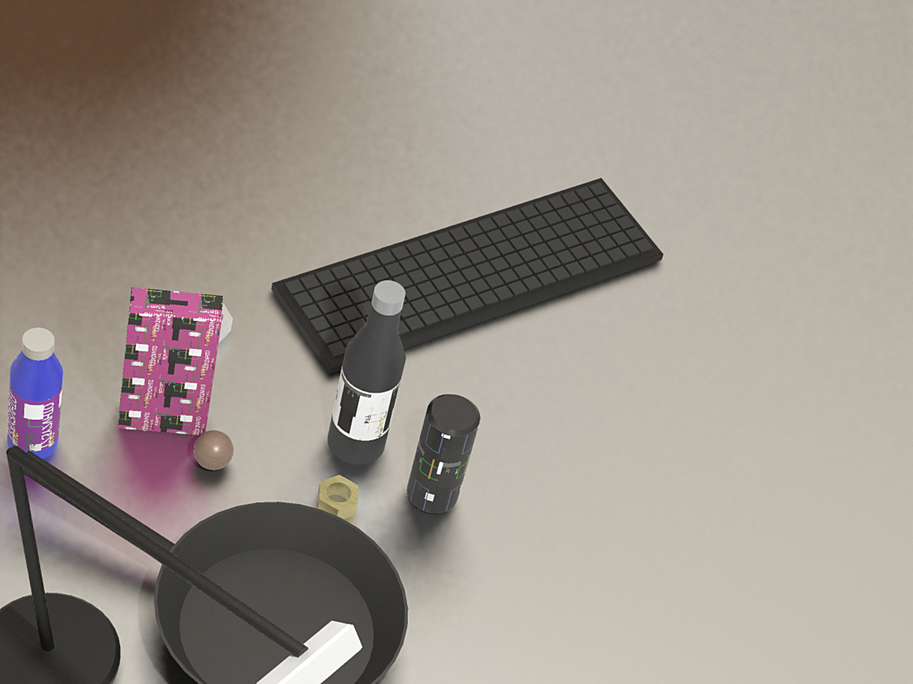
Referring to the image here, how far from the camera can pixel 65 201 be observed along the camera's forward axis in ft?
8.28

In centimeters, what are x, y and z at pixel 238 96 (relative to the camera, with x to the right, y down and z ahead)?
(-25.3, -28.5, 267.9)

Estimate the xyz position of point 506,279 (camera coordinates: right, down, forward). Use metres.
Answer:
(0.055, -0.069, 2.537)

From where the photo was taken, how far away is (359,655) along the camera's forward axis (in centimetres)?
219.8

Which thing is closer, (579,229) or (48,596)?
(48,596)

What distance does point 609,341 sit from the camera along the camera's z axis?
2526mm

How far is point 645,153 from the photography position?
273.4 centimetres

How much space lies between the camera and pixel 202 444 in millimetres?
2293

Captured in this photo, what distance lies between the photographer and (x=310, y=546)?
226.2cm

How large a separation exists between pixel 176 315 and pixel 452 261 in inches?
17.01

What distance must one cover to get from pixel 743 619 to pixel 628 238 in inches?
19.91

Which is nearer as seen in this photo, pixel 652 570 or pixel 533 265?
pixel 652 570

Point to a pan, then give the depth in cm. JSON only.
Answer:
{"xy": [277, 580], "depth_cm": 223.9}

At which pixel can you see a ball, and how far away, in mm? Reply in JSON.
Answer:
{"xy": [214, 450], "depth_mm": 2290}

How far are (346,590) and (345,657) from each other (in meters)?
0.42

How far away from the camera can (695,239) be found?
8.706ft

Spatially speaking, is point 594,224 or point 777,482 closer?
point 777,482

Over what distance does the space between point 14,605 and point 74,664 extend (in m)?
0.09

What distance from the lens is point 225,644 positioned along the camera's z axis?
7.155 feet
